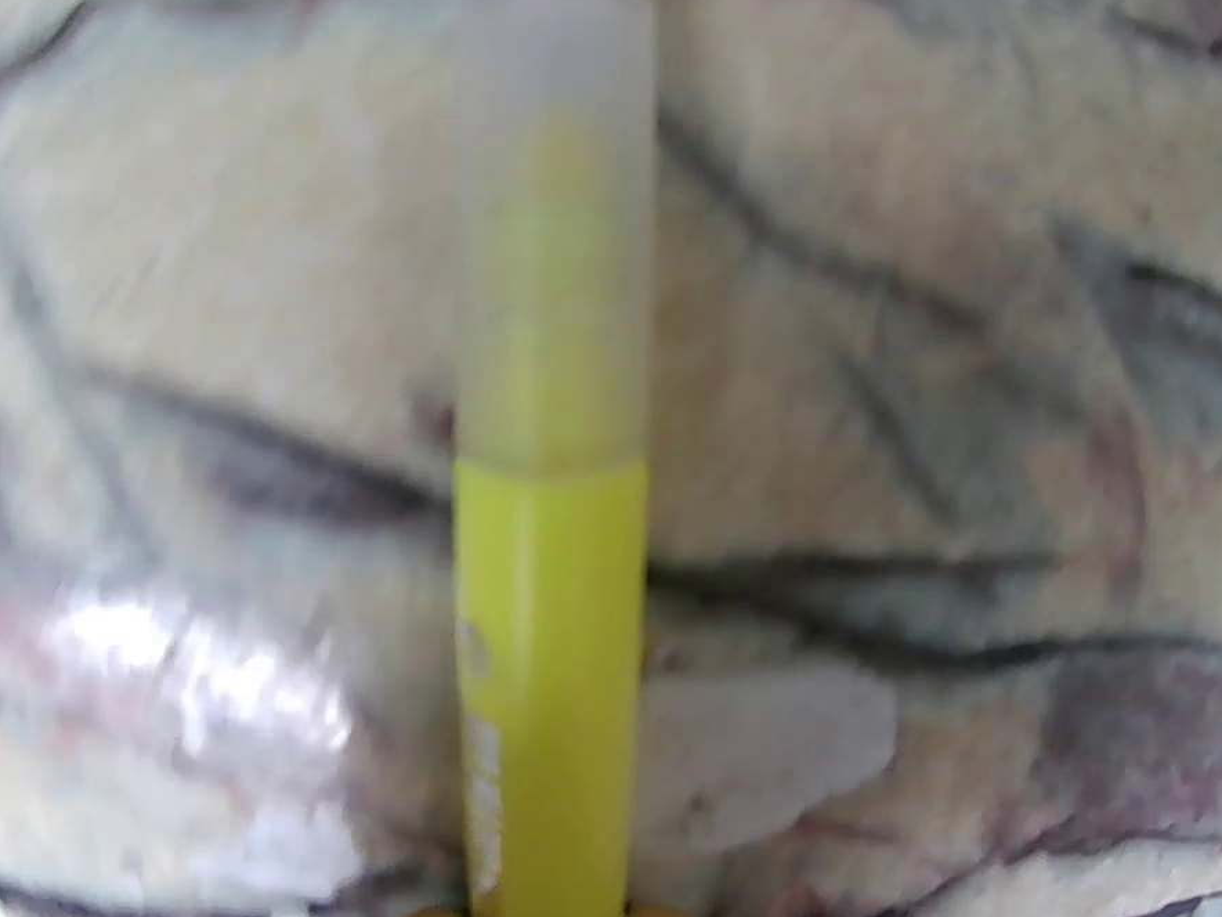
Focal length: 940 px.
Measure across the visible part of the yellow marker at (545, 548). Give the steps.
True size ≈ 1.5 cm
Edges: (457, 547), (643, 550)
Size in the image = √((643 − 457)² + (550 − 547)²) = 186 px
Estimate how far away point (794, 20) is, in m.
0.074
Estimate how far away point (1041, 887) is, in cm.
9.2
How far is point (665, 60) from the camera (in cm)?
7.5
